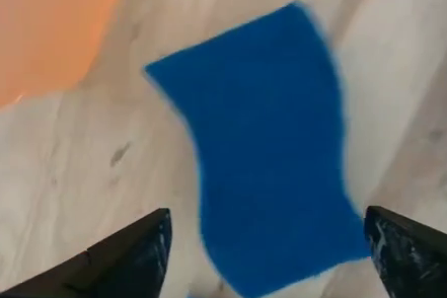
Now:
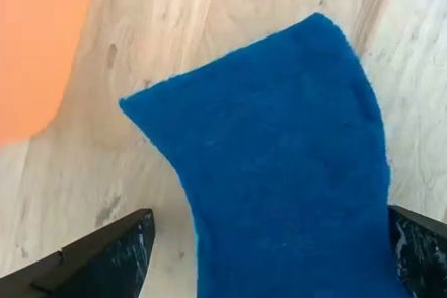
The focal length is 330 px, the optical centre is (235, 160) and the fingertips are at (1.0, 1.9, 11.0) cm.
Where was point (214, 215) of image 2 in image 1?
[212, 155]
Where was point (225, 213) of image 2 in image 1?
[220, 154]
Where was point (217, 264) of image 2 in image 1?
[213, 194]
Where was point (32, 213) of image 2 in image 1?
[62, 149]
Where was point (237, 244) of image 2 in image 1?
[230, 182]
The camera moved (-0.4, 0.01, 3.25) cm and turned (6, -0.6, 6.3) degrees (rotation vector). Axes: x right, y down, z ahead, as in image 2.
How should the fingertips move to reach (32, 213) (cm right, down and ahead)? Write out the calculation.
In image 1: (62, 149)
Lens distortion: small
Without the rotation = (62, 149) rotated by (-6, 0.6, -6.3) degrees = (67, 202)
Parallax in x = 67 - 32 = 35 px
Pixels from centre = 67 - 235 = -168 px
Depth = (focal length * move right - pixels from centre * move ahead) / parallax = (330 * (-0.4) - (-168) * 3.25) / 35 = (-132 - (-546)) / 35 = 414 / 35 = 11.8 cm
Right of the camera = (x - centre x) * depth / focal length = (32 - 235) * 11.8 / 330 = -7.3 cm
Down from the camera = (y - centre y) * depth / focal length = (213 - 160) * 11.8 / 330 = 1.9 cm
From the fingertips = (right, down, depth) - fingertips = (-7.3, 1.9, 11.8) - (1.0, 1.9, 11.0) = (-8.3, 0.0, 0.8) cm
Would the fingertips close on that exact spot? no
